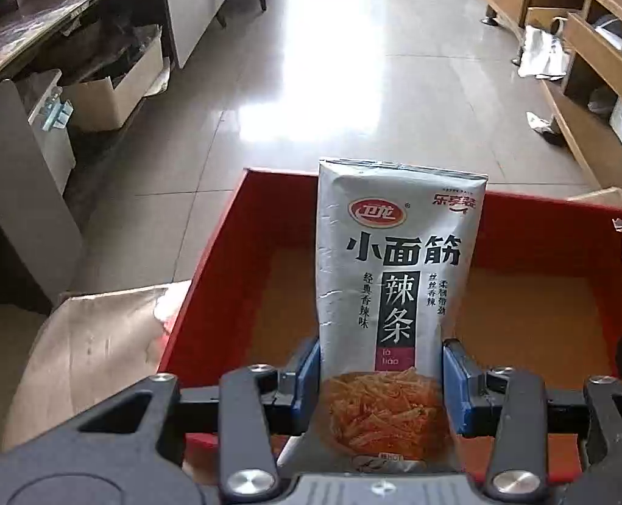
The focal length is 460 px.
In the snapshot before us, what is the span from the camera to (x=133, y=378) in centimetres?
25.6

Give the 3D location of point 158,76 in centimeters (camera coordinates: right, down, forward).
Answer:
(-30.2, -33.2, 80.4)

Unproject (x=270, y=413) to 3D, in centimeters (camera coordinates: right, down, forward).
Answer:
(-1.0, 3.7, 10.0)

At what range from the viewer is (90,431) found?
0.256 ft

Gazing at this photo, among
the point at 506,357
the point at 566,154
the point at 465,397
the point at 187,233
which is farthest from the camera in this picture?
the point at 566,154

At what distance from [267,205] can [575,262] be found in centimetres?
20.4

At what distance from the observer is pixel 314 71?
3.390 feet

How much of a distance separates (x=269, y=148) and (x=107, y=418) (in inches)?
30.75

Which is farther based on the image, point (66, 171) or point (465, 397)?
point (66, 171)

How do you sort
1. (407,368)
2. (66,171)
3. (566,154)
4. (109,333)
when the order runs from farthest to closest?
(566,154)
(66,171)
(109,333)
(407,368)

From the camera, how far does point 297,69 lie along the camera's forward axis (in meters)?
1.045

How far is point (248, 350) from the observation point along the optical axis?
0.874 feet

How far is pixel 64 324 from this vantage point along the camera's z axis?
0.282m

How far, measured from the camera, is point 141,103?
75.2 cm

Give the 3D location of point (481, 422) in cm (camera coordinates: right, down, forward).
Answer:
(3.8, 3.9, 9.5)

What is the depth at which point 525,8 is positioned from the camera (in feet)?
3.026

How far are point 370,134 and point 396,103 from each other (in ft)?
0.445

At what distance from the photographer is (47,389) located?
0.831 feet

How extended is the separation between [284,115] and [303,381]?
85.4 cm

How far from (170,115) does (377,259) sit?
0.894 m

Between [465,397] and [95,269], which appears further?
[95,269]

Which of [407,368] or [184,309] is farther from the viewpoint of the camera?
[184,309]

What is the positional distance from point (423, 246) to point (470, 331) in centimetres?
13.9
